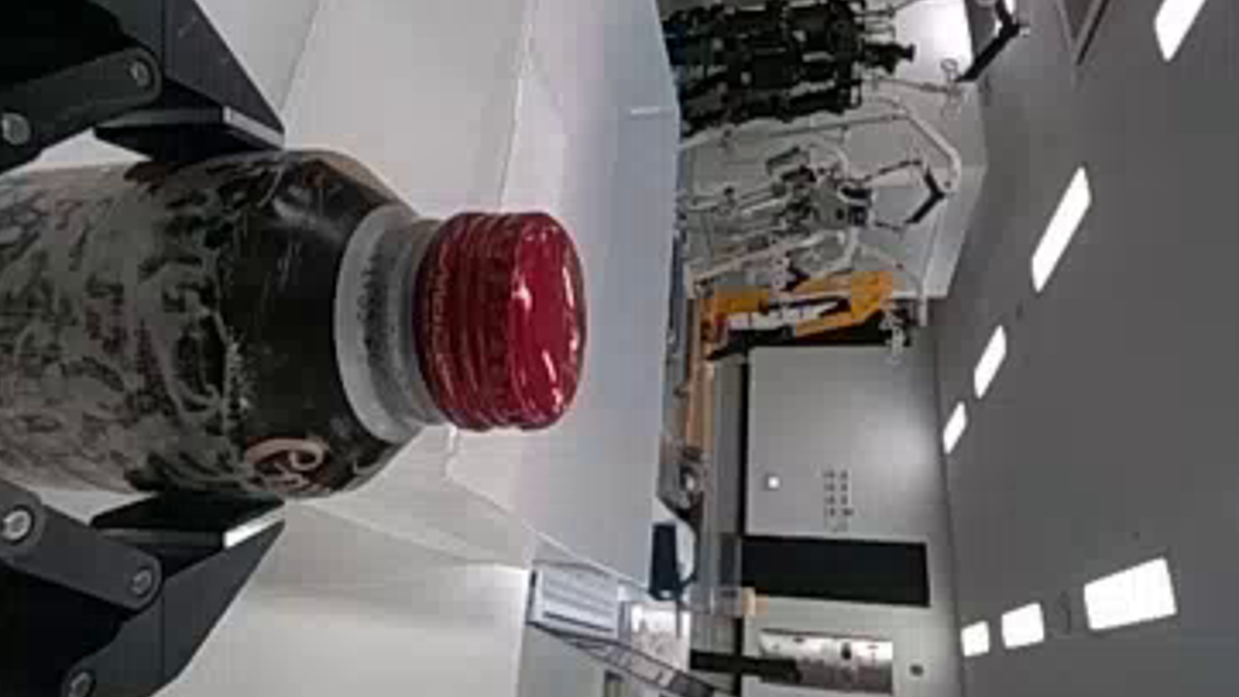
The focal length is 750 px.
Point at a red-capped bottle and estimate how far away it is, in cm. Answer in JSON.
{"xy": [238, 321], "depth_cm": 11.7}
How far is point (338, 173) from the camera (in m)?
0.131
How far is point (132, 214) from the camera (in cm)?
12.9
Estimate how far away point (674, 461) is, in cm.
443.5
